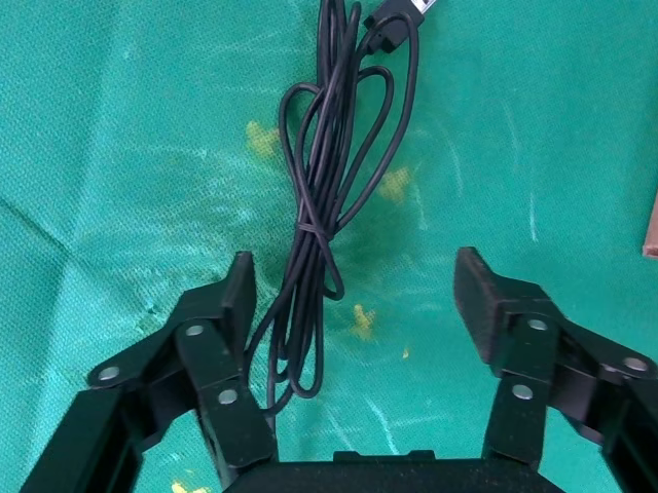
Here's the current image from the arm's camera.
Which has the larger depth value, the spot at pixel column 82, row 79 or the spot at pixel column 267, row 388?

the spot at pixel column 267, row 388

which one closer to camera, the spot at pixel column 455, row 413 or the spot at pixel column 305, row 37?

the spot at pixel column 305, row 37

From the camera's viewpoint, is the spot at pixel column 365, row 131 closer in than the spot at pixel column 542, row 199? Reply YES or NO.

YES

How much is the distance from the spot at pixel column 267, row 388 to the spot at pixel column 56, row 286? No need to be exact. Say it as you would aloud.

eighty-four millimetres

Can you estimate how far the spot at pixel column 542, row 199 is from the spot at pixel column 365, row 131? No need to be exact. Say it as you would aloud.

eighty-nine millimetres

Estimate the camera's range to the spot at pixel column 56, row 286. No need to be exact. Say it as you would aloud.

one hundred fifty millimetres

